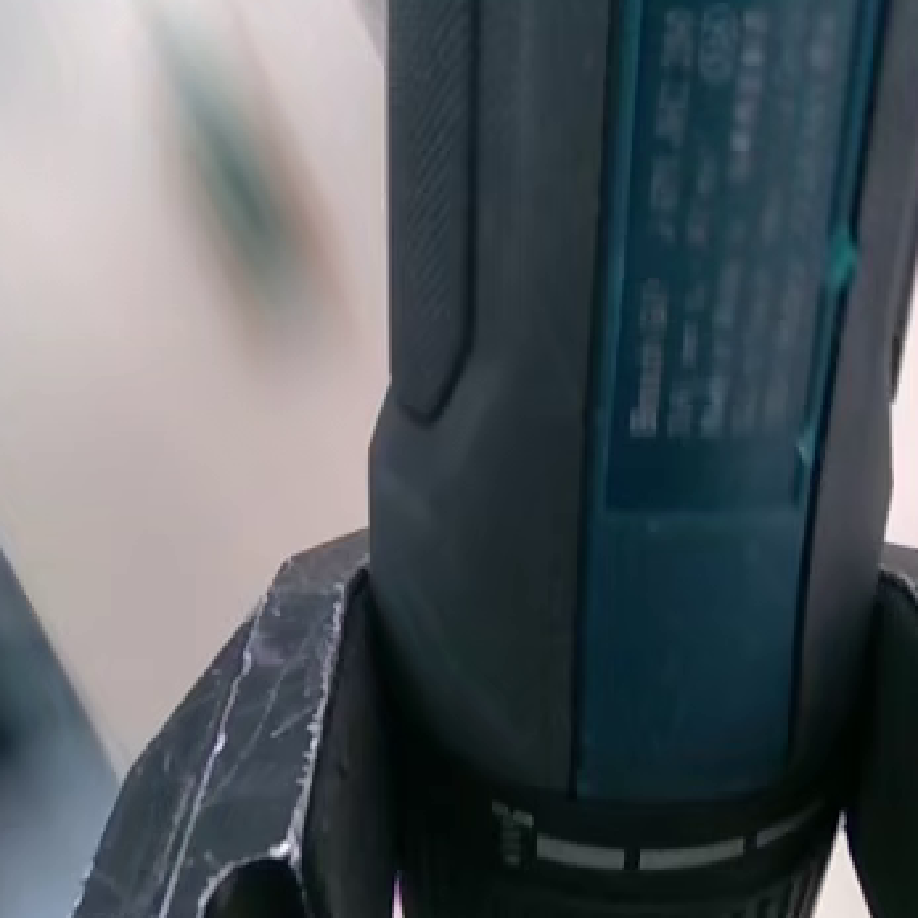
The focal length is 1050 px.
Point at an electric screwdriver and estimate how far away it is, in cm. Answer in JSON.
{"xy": [673, 22], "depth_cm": 5.5}
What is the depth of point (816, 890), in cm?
8.1
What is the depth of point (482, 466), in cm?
6.3
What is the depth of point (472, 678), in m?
0.068
